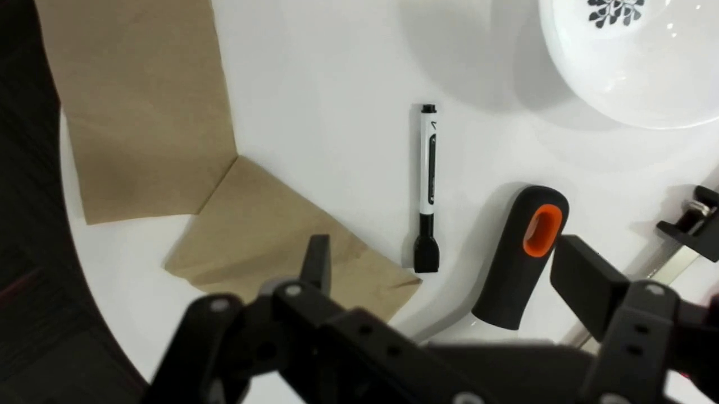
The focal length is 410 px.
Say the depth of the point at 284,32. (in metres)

Maybe 0.258 metres.

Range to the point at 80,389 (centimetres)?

112.8 centimetres or so.

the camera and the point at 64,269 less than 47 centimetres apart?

No.

